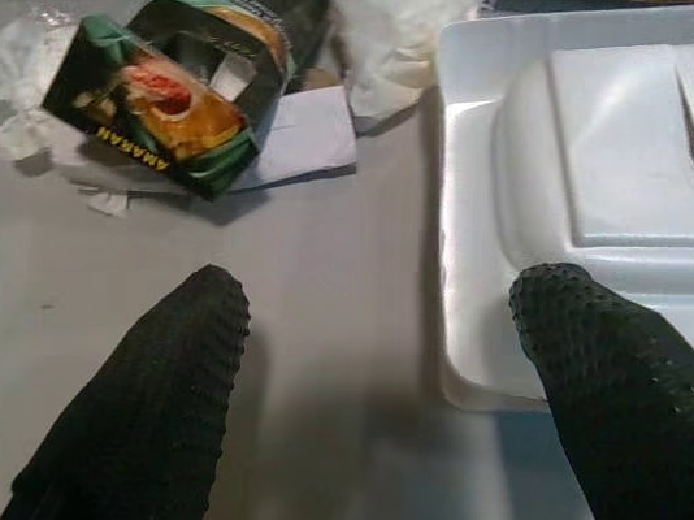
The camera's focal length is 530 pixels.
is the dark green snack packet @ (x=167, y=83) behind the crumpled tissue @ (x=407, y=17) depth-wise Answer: no
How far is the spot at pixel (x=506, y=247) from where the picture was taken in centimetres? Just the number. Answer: 14.1
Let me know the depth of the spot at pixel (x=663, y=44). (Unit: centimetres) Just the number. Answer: 13.9
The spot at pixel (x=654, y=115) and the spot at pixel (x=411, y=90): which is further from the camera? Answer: spot at pixel (x=411, y=90)
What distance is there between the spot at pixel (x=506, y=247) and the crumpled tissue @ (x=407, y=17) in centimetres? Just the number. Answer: 8.5
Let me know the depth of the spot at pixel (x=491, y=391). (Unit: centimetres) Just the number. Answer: 13.2
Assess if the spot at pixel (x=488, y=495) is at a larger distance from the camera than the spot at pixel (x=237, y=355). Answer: yes
